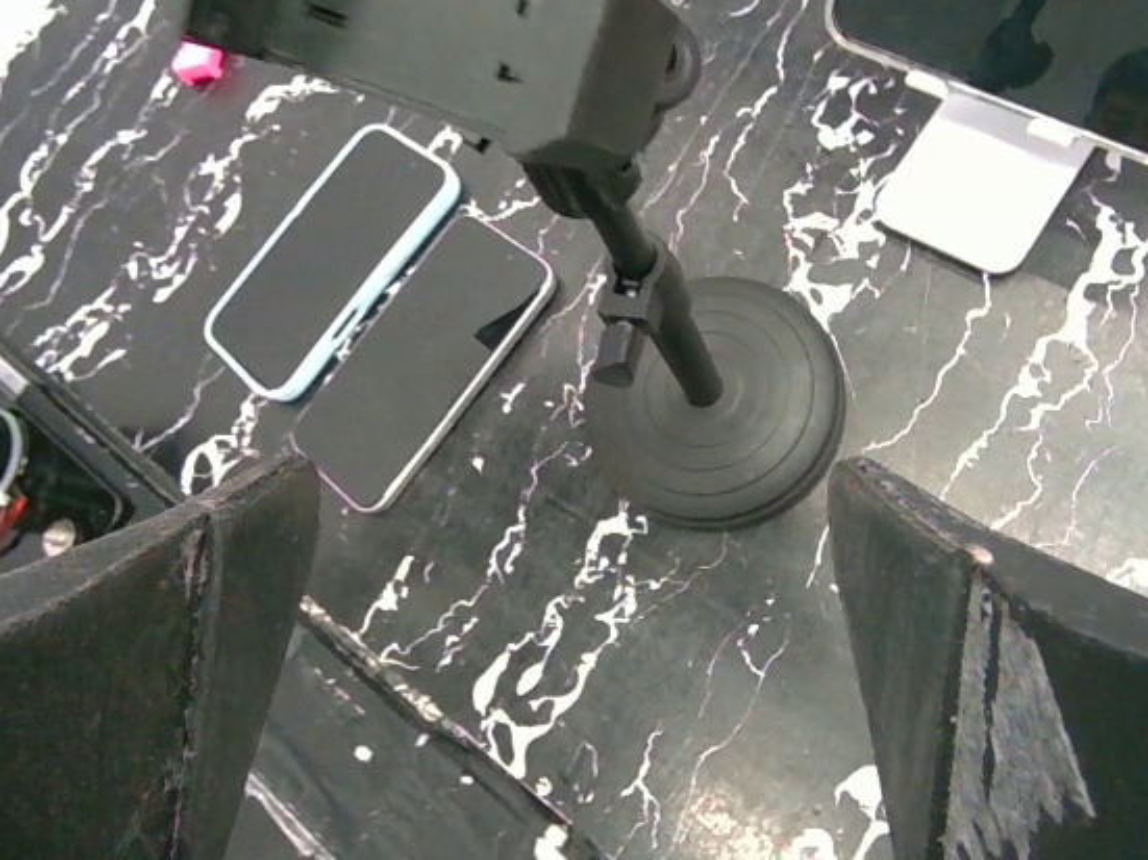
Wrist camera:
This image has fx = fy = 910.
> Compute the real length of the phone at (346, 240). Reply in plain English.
I'd put the phone at (346, 240) at 6.1 inches.
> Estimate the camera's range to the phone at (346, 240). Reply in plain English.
I'd say 18.9 inches.
